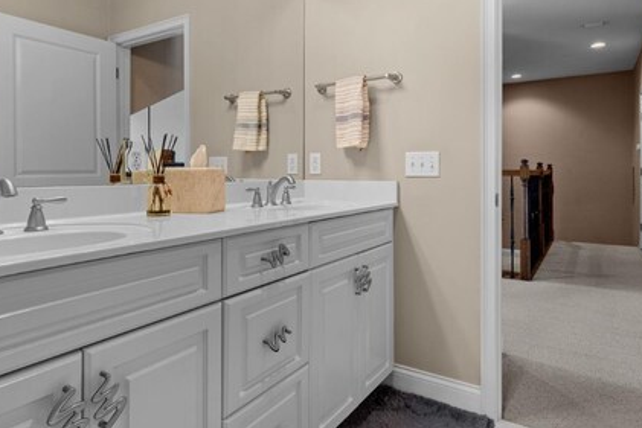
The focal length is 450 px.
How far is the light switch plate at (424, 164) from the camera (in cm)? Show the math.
Endpoints: (404, 164), (439, 164)
Real size ≈ 15.2 cm
Size in the image = 439 - 404 = 35 px
Depth = focal length · real size / size in the image = 450 · 15.2 / 35 = 195.4 cm
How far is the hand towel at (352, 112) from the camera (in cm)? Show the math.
Endpoints: (352, 76), (352, 148)
Real size ≈ 32.8 cm
Size in the image = 148 - 76 = 72 px
Depth = focal length · real size / size in the image = 450 · 32.8 / 72 = 205.0 cm
